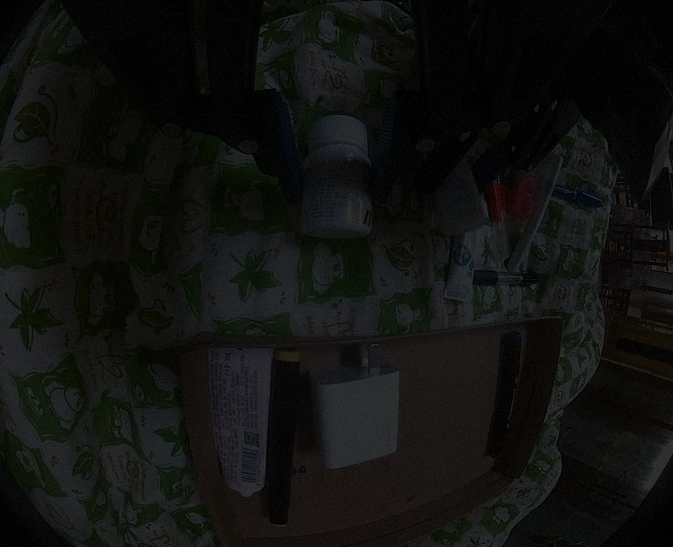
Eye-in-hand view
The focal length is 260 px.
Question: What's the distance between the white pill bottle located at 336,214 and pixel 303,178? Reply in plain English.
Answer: distance from the white pill bottle located at 336,214 to pixel 303,178 is roughly 2.6 centimeters

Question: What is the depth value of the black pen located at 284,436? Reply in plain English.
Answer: The scene depth at the black pen located at 284,436 is 11.9 centimeters.

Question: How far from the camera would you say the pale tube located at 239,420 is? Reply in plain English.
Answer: The distance between the lens and the pale tube located at 239,420 is 11.4 centimeters.

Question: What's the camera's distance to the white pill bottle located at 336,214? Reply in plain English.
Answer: From the lens, the white pill bottle located at 336,214 is about 10.6 centimeters away.

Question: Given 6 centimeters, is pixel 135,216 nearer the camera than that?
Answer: Nope

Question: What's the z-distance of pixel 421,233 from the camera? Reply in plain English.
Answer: The range from the camera to pixel 421,233 is 16.3 centimeters.

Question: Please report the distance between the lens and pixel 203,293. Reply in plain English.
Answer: From the viewpoint of this photo, pixel 203,293 is 11.8 centimeters away.

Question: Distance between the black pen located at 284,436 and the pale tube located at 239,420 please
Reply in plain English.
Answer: Straight-line distance, the black pen located at 284,436 to the pale tube located at 239,420: 2.6 centimeters.

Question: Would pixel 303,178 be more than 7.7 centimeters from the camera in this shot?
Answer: Yep

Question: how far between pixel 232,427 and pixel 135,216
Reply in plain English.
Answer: Pixel 232,427 and pixel 135,216 sit about 11.7 centimeters from each other.

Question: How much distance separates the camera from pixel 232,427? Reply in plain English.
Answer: Pixel 232,427 is at a depth of 11.3 centimeters.

